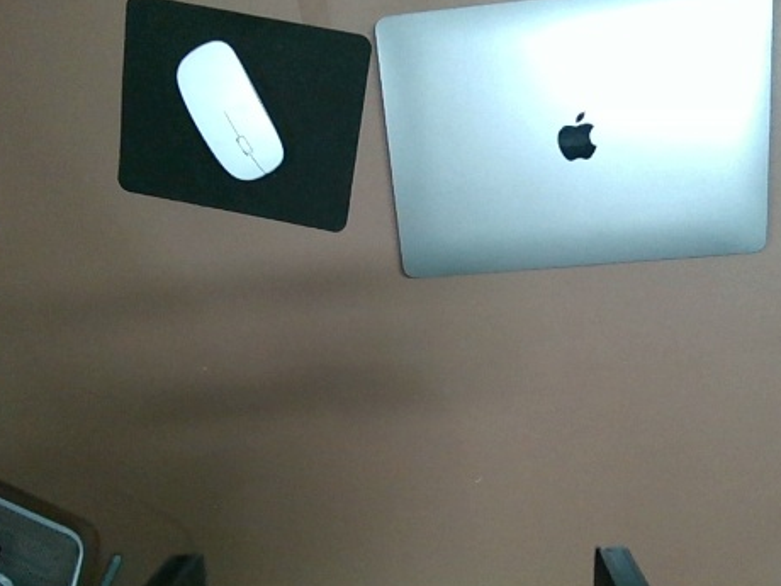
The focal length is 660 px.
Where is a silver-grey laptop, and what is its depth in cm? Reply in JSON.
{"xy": [578, 129], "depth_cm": 52.7}
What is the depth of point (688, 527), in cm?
62.1
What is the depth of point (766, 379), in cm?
57.6
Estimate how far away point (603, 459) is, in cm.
61.0
